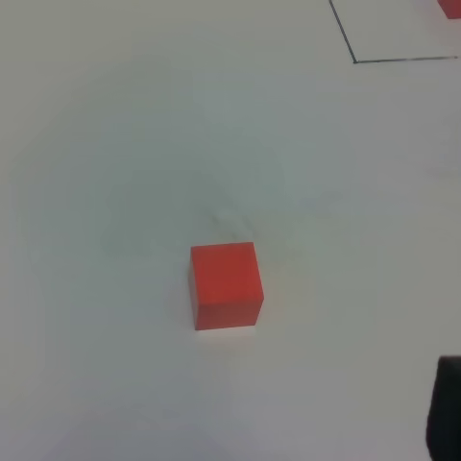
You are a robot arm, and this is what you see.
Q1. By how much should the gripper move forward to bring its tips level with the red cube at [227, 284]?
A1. 20.3 cm

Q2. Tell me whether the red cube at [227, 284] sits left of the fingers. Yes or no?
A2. no

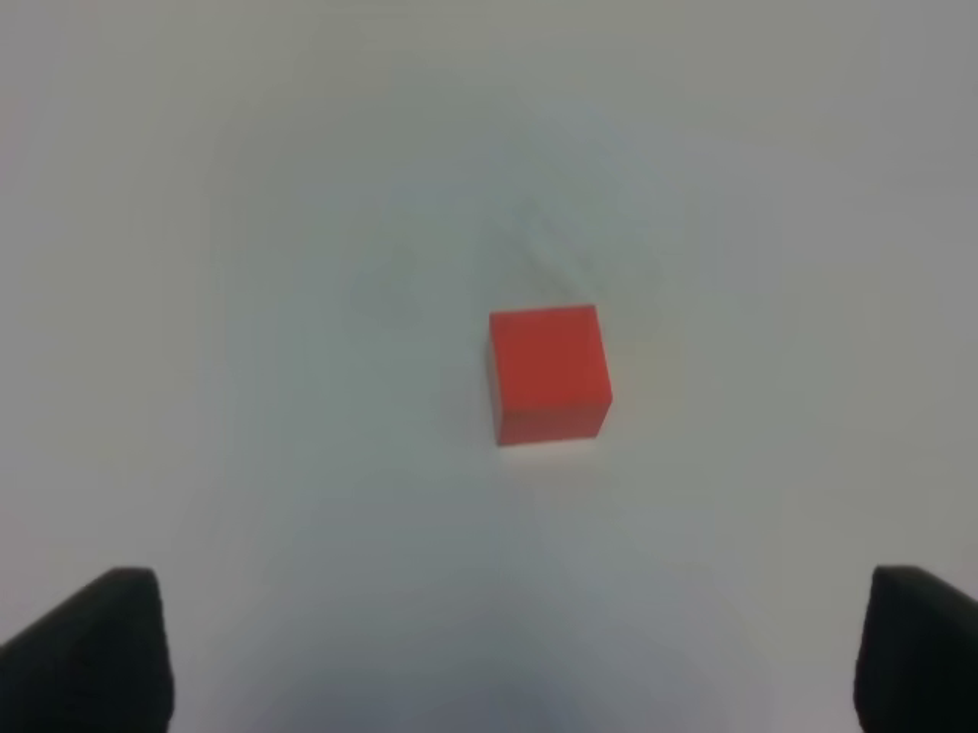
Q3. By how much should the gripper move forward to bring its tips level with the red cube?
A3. 20.0 cm

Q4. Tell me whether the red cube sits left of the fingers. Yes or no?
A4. no

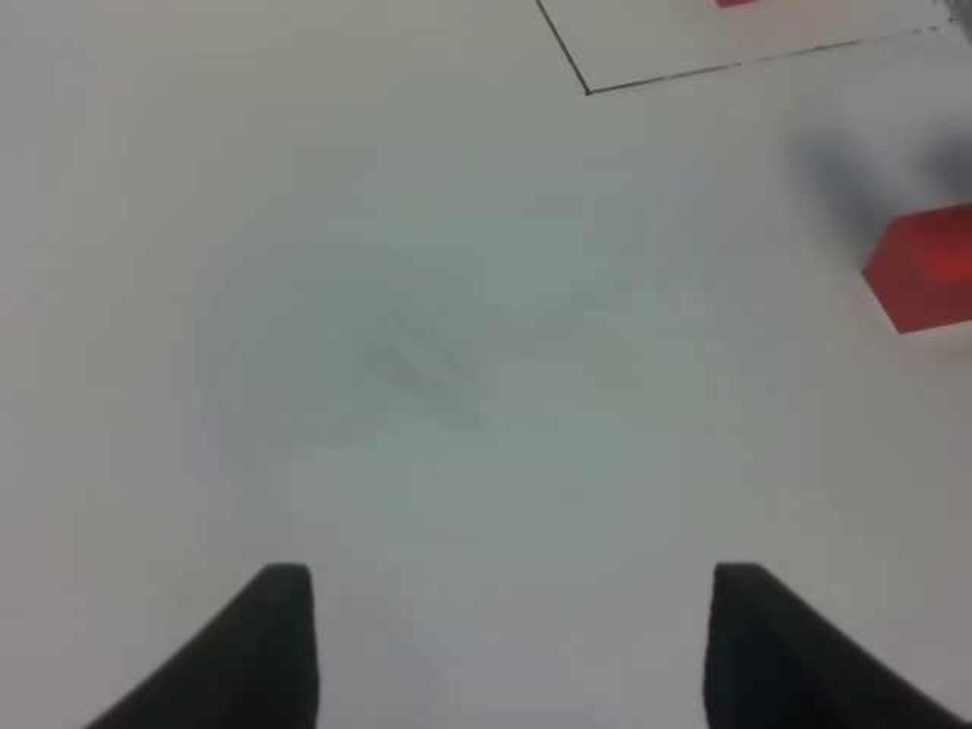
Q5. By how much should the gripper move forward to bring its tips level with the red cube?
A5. 29.3 cm

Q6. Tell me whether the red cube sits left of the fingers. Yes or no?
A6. no

